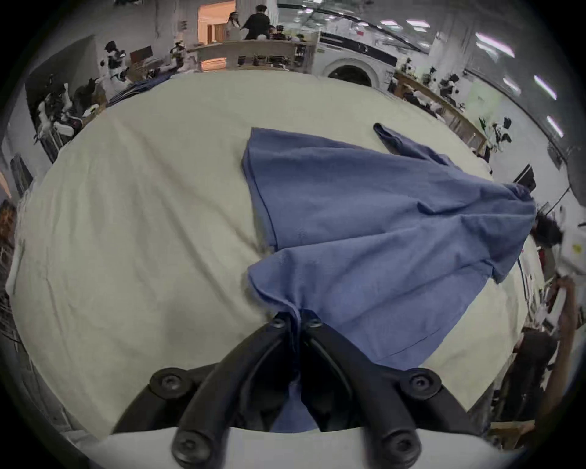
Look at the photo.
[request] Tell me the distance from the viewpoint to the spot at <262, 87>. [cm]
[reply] 32.9 centimetres
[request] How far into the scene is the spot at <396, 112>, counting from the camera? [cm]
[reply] 40.2 centimetres
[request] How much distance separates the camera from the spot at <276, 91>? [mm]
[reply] 318 millimetres
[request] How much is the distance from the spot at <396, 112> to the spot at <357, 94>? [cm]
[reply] 14.1 centimetres
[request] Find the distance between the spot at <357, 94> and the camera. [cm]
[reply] 42.9 centimetres
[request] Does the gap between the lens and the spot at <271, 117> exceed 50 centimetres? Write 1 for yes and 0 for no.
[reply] 0
